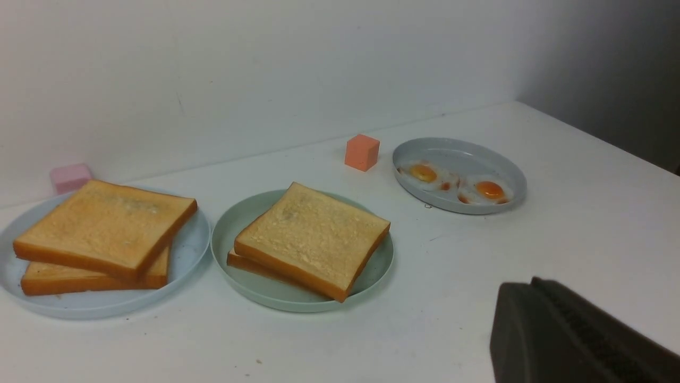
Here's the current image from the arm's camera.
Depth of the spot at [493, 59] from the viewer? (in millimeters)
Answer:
Depth: 867 millimeters.
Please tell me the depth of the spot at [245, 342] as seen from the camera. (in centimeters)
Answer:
About 40.2 centimeters from the camera.
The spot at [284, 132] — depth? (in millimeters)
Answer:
683 millimeters, roughly.
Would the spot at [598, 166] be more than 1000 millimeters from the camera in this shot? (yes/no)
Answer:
No
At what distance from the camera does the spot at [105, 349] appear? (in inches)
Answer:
Close to 15.0 inches.
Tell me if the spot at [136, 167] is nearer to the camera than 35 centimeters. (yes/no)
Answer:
No
